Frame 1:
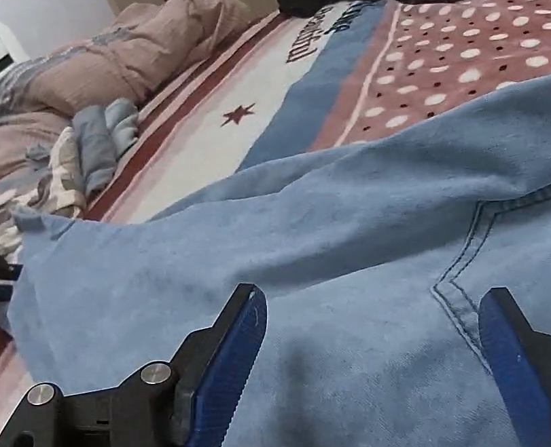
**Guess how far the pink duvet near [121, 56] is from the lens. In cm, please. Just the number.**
86.3

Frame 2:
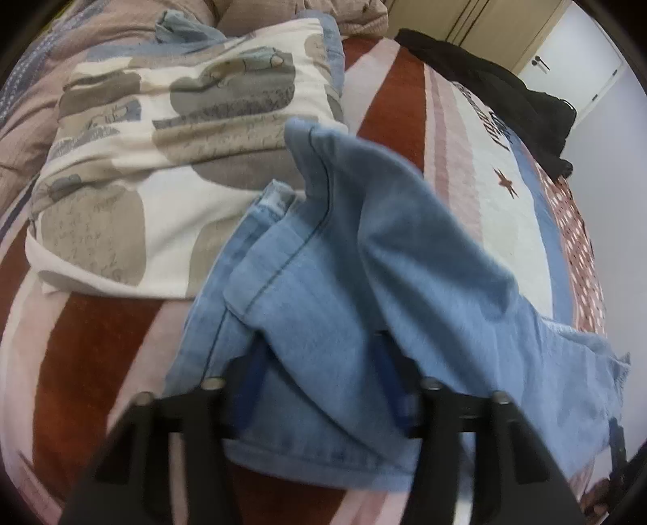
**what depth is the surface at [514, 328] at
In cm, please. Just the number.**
12.0

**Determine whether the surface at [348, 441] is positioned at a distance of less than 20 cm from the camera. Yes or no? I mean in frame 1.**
Yes

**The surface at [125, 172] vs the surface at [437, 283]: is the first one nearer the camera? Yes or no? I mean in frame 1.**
No

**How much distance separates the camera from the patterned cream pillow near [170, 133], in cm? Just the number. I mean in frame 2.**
12.8

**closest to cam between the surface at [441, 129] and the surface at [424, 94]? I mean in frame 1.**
surface at [441, 129]

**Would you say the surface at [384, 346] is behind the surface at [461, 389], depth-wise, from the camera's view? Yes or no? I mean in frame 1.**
Yes

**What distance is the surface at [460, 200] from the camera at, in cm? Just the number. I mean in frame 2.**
21.5

